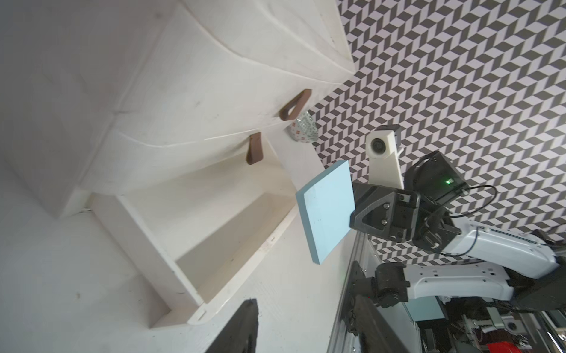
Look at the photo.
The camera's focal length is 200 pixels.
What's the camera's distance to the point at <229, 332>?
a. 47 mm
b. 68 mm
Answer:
b
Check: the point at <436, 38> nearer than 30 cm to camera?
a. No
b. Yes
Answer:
a
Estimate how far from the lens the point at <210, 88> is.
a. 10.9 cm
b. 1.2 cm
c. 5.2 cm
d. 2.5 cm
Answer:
a
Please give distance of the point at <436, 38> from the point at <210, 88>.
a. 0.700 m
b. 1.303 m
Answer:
a
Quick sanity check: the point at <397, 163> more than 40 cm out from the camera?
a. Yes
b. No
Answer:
b
